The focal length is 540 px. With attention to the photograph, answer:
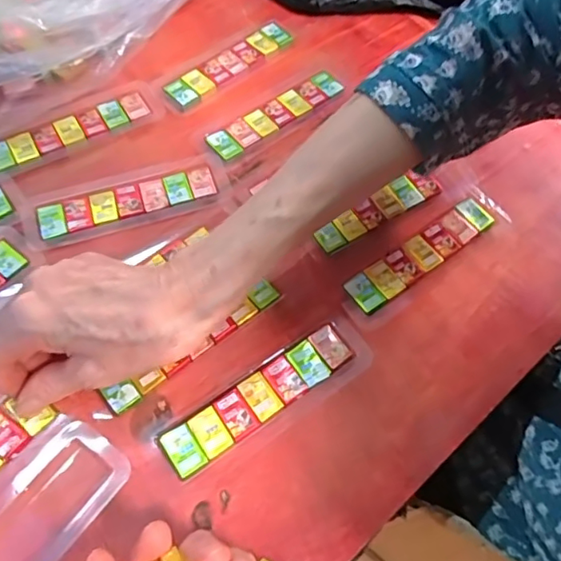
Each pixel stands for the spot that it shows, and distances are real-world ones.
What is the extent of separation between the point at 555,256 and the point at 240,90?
265 mm

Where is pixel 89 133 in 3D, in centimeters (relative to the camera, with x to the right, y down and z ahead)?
(-14.1, -10.8, 40.0)

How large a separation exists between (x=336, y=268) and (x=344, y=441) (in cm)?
10.9

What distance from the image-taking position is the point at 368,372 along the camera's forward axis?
12.60 inches

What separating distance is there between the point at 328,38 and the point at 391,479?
1.197 feet

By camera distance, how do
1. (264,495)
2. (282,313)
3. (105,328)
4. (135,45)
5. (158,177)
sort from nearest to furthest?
(105,328), (264,495), (282,313), (158,177), (135,45)

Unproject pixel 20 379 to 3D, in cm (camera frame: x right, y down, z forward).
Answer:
(-14.0, 5.4, 29.4)

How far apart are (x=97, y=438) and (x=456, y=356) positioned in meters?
0.215

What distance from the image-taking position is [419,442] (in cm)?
30.6

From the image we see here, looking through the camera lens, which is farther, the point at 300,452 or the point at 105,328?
the point at 300,452

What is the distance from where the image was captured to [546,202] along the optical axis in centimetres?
38.8

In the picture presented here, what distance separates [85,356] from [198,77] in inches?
10.13

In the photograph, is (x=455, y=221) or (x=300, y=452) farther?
(x=455, y=221)

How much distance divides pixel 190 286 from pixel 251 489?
11.6 cm

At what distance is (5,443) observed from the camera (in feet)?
0.966

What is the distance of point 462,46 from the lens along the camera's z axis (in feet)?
0.883

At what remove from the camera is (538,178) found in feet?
1.311

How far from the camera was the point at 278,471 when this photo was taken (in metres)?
0.296

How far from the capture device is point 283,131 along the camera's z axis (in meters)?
0.405

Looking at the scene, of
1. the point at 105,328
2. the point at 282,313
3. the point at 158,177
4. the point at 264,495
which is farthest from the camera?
the point at 158,177

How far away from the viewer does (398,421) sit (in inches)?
12.28

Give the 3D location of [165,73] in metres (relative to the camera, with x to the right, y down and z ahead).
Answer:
(-0.092, -0.166, 0.433)

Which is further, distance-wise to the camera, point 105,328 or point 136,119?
point 136,119
